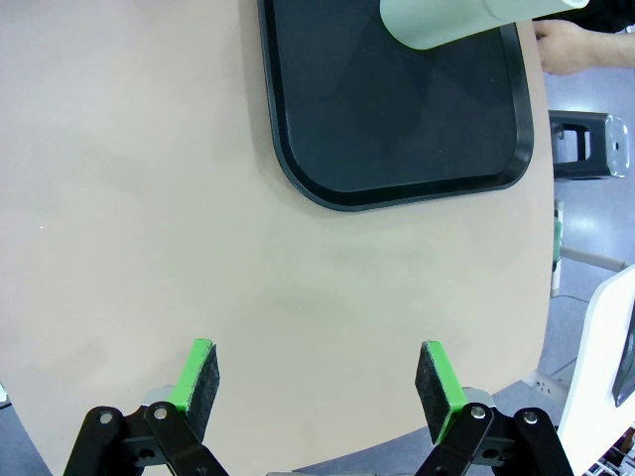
### Point (532,89) and point (622,258): which of them is farther from the lens?
point (622,258)

### Say the depth of point (563,115).
130.8 cm

### How much is the distance from point (292,402) to point (528,207)?
32.0 cm

### Is point (369,38) out past 12 cm from the camera? Yes or no?
yes

### Tell me how far into the scene point (528,207) sits, measured from the camera.
35.0 cm

### Give the depth of point (367,124) relative to the camera.
27.3 cm

